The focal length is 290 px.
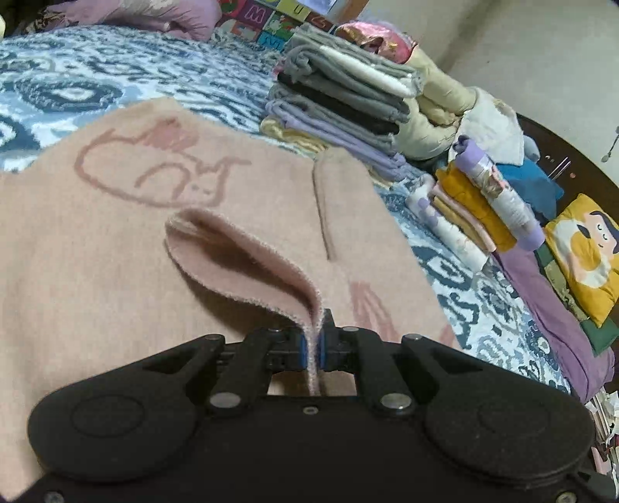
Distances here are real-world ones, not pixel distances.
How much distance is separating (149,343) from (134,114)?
9.90 inches

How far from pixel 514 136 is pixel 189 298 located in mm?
1115

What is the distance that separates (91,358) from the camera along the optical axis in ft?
0.314

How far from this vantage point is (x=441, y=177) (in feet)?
1.588

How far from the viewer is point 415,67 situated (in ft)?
2.201

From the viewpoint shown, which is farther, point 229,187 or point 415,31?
point 415,31

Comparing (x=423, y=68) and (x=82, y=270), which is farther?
(x=423, y=68)

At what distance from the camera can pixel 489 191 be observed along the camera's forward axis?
410 millimetres

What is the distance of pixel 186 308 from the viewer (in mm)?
144

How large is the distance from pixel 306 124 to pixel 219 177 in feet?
0.763

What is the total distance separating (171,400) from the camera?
0.057m

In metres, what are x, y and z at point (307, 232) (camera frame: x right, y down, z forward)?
(-0.003, -0.016, 0.260)

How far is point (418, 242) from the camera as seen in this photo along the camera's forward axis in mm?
420

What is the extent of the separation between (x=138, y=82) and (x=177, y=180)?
0.296m

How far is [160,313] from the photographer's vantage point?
13.3 centimetres

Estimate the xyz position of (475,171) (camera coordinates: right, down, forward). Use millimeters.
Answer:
(271, -130, 411)

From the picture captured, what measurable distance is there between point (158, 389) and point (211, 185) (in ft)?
0.659

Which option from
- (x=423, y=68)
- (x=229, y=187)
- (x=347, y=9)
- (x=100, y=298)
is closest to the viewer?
(x=100, y=298)

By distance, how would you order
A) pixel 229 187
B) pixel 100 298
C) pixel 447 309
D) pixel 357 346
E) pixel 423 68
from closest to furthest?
1. pixel 357 346
2. pixel 100 298
3. pixel 229 187
4. pixel 447 309
5. pixel 423 68

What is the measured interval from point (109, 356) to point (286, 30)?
5.821ft

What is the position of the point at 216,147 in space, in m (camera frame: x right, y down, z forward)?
(-0.102, -0.110, 0.285)

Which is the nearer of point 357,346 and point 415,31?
point 357,346

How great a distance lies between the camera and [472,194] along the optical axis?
43.9 cm
